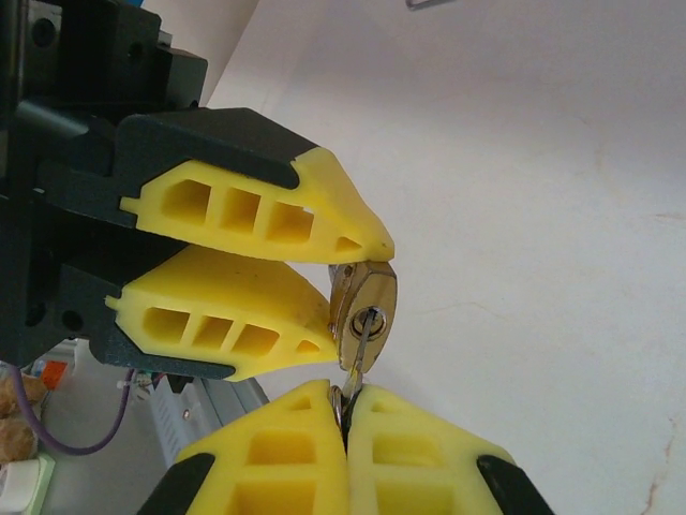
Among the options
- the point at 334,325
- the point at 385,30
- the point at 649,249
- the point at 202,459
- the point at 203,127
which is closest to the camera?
the point at 202,459

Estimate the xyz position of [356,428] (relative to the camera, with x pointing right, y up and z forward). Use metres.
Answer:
(0.003, -0.029, 0.071)

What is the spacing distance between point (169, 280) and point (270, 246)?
0.097ft

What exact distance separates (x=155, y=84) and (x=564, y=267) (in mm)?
183

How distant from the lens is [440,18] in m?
0.316

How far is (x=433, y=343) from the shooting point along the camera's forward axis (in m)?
0.233

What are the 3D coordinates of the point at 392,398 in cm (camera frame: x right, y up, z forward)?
(1.0, -2.8, 8.4)

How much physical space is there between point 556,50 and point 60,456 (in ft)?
2.513

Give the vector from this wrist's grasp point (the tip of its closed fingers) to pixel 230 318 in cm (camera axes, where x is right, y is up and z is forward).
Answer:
(-3.1, 1.7, 1.9)

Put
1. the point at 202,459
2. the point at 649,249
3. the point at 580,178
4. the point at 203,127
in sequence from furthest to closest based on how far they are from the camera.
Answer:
the point at 580,178
the point at 649,249
the point at 203,127
the point at 202,459

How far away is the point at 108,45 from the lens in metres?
0.102

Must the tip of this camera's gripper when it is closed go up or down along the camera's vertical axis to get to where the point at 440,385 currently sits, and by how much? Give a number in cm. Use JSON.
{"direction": "down", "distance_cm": 3.4}

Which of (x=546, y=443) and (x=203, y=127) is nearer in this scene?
(x=203, y=127)

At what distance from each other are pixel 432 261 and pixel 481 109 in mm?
100

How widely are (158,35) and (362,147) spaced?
22.9 cm

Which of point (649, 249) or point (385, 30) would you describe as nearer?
point (649, 249)

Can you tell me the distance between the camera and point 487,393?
203 mm

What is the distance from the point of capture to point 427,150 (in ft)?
0.927

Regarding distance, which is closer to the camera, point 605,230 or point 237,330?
point 237,330

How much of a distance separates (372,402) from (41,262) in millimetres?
85

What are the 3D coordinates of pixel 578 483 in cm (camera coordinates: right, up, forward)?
(9.4, -9.0, 16.5)

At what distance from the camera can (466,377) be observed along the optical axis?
0.698ft

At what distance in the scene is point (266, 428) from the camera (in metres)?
0.072

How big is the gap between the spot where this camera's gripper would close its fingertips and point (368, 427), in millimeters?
23

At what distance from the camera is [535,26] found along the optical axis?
0.251 m

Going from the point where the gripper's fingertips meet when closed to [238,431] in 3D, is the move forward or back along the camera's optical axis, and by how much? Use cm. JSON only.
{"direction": "back", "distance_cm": 2.3}

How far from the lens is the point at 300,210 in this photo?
4.25 inches
